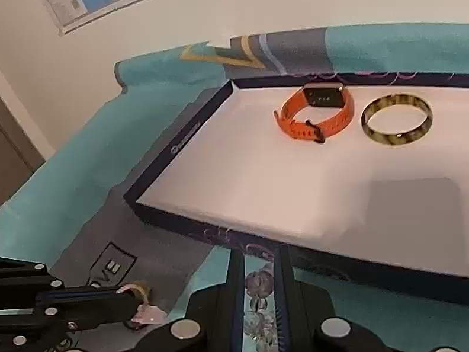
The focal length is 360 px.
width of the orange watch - 6.9 centimeters
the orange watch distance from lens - 33.9 centimeters
